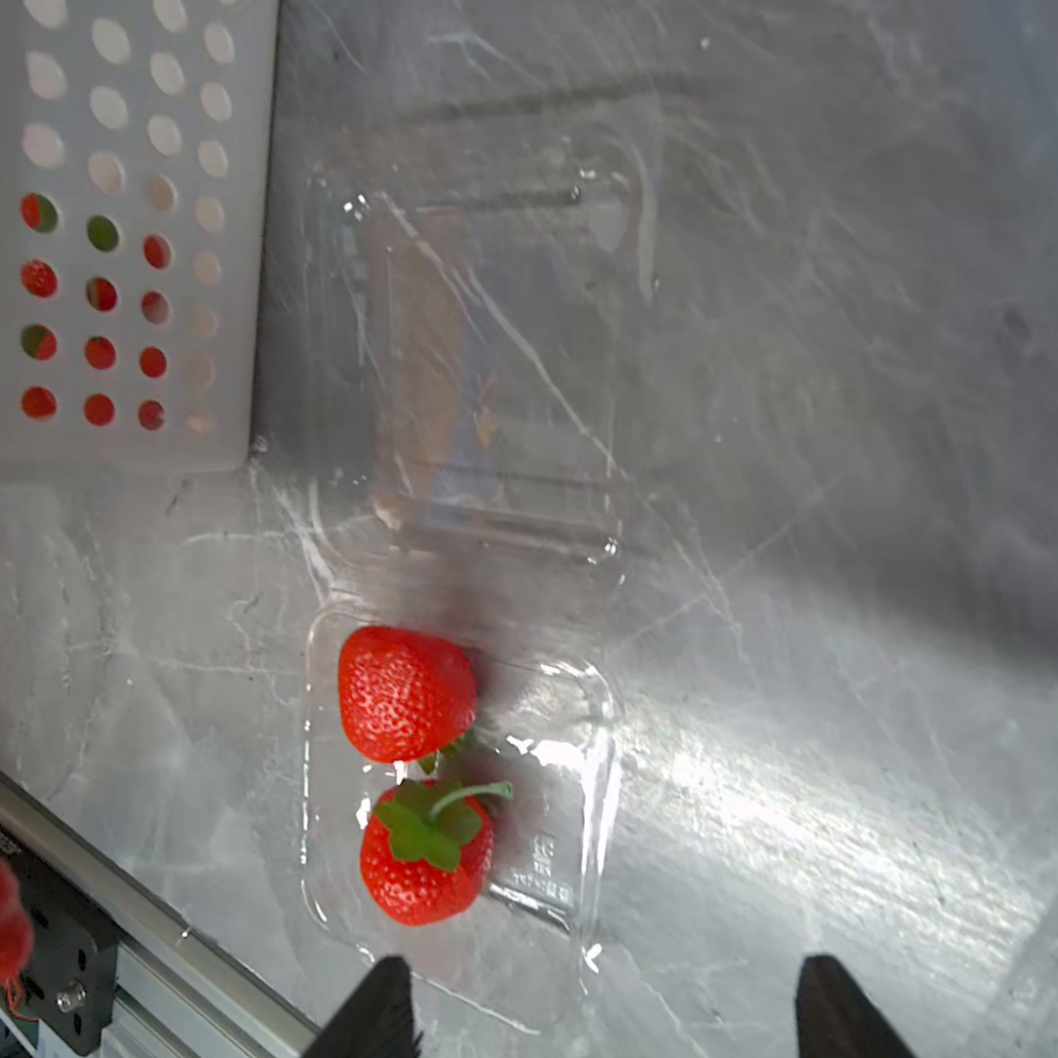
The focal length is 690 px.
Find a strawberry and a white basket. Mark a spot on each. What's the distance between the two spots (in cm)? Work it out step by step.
Strawberry: at (404, 673), depth ≈ 18.6 cm
White basket: at (124, 95), depth ≈ 18.3 cm
Offset across the image ≈ 16.1 cm
Depth offset = 18.6 - 18.3 = 0.3 cm
Distance = sqrt(offset across the image^2 + depth offset^2) = sqrt(16.1^2 + 0.3^2) = 16.1 cm
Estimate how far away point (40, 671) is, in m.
0.323
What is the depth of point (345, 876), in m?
0.253
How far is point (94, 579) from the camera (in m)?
0.296
